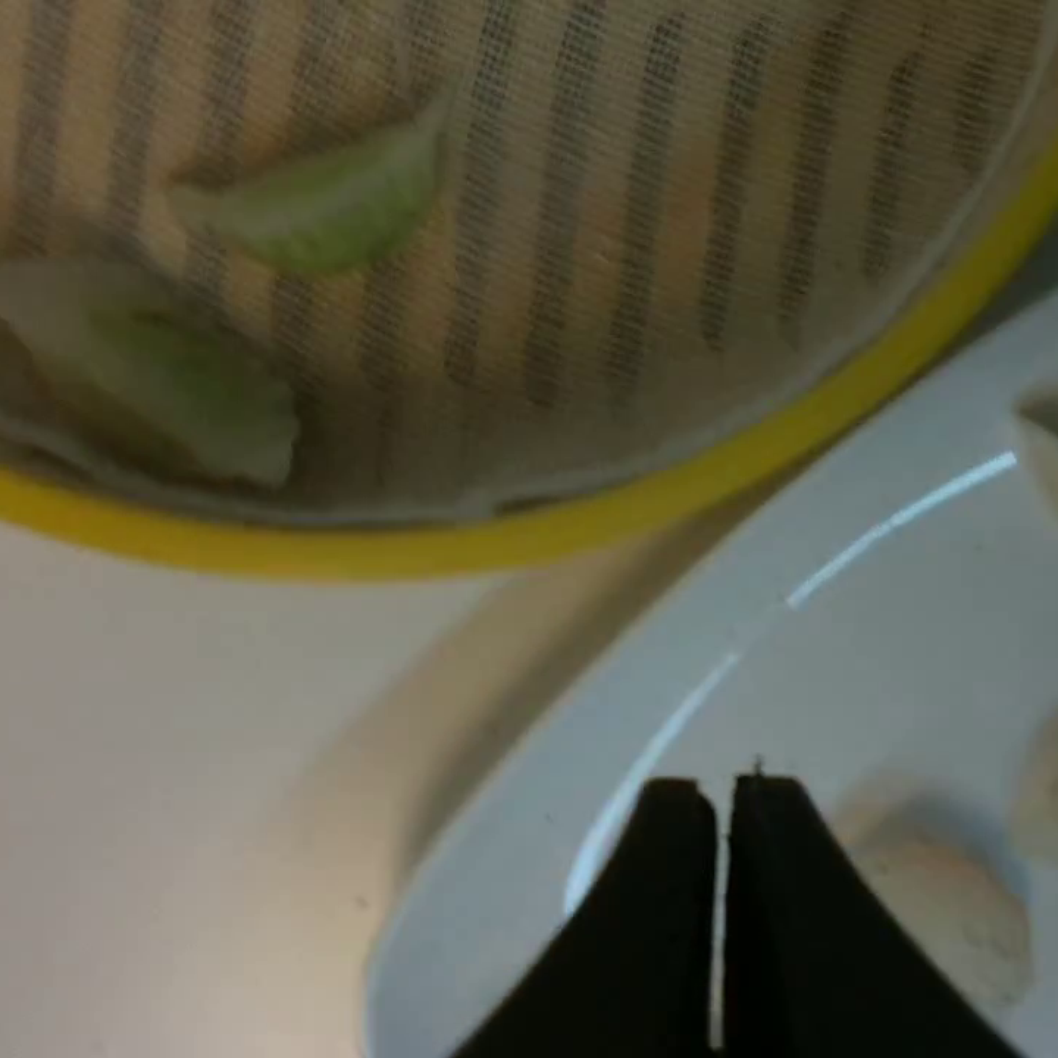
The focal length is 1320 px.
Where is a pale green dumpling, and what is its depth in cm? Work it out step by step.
Pixel: (157, 379)
Opposite edges: (93, 435), (185, 309)
Apparent size = √((185 - 93)² + (435 - 309)²) = 156 px
Actual size ≈ 2.6 cm
Distance = focal length · actual size / apparent size = 1320 · 2.6 / 156 = 22.0 cm
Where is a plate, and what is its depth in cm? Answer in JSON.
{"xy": [863, 659], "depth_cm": 25.8}
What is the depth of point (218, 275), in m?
0.22
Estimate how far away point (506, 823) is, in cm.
24.1
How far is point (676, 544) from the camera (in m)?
0.25
